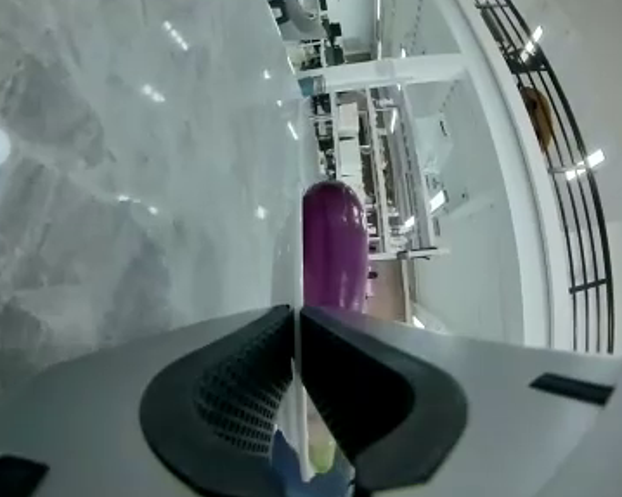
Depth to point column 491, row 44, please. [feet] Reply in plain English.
About 7.1 ft.
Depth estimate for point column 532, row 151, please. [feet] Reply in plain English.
6.9 ft, roughly.
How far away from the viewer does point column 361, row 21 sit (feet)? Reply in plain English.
Approximately 17.3 ft.
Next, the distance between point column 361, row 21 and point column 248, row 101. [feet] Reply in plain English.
~25.5 ft
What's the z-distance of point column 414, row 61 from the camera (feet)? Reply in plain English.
Point column 414, row 61 sits about 7.8 ft away.
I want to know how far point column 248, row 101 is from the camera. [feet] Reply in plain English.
About 0.9 ft.
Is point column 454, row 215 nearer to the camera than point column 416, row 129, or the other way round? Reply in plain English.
Should be point column 416, row 129.
